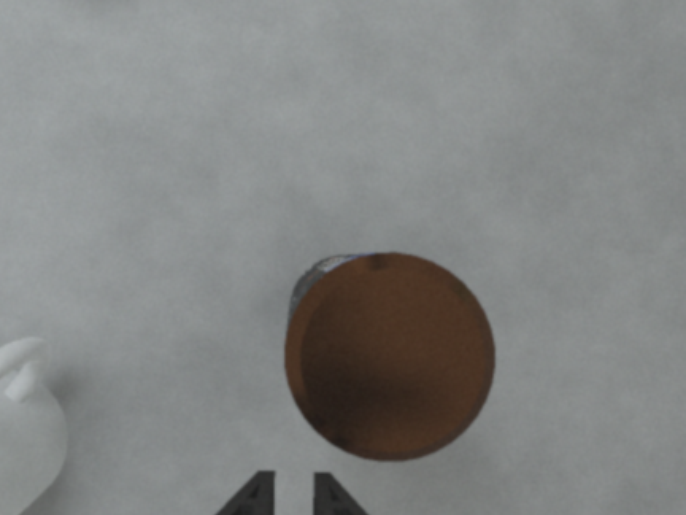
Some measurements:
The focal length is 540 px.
- Exercise: find the lateral displacement from the fingertips to the can. In m, please.
- 0.023 m right
- Identify whether the point at (x=113, y=293) is left or right of the gripper in the image.
- Left
- Horizontal alignment with the point at (x=397, y=120) requires moving which way, left or right?
- Right
- How much lateral travel brings the tool tip in line with the point at (x=238, y=236) (m)?
- 0.028 m left
- How far should the end effector advance along its axis to be level with the point at (x=238, y=236) (m)?
- 0.126 m
